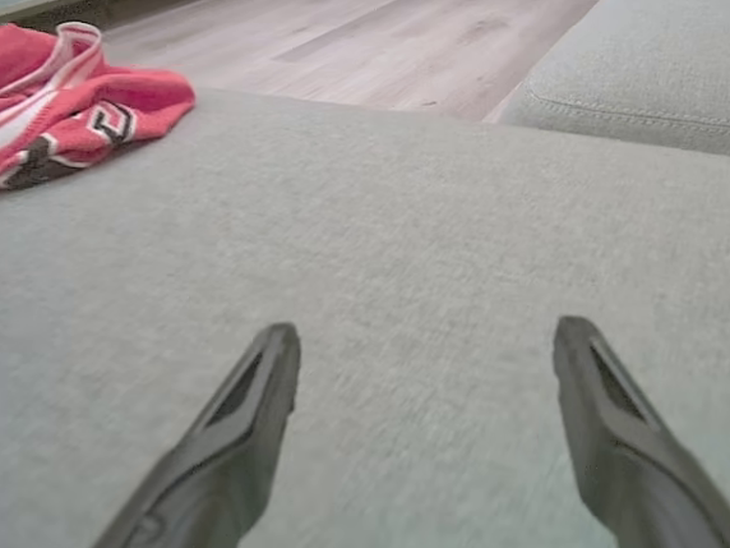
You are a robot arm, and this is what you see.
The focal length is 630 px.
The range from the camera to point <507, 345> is 200 millimeters.
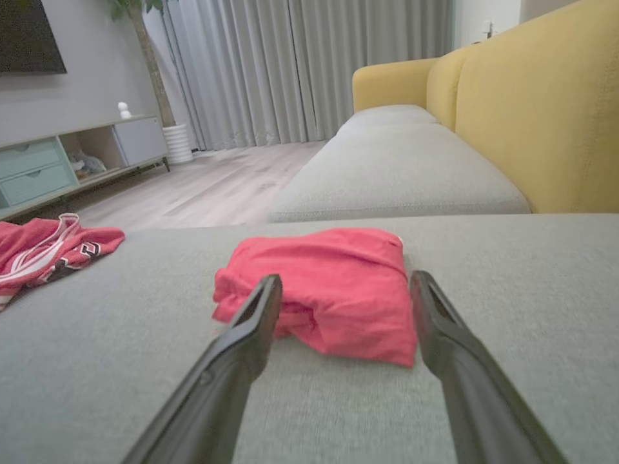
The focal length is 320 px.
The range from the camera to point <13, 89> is 2301 millimeters.
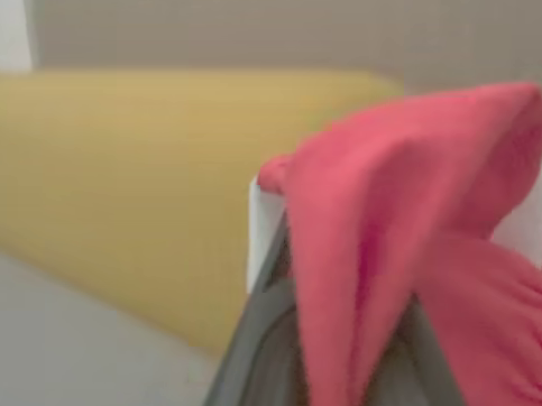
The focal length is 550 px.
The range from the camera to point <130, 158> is 851 millimeters.
